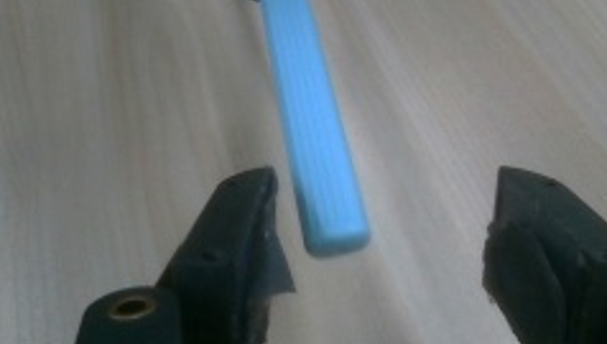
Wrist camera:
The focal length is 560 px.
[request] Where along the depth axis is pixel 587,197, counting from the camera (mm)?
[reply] 167
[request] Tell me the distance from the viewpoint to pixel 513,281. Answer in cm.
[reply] 9.1
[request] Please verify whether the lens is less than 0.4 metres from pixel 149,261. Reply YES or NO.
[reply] YES
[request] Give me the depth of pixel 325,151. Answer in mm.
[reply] 106
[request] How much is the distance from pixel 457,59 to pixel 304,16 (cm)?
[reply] 8.4
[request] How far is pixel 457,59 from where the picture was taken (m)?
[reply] 0.198
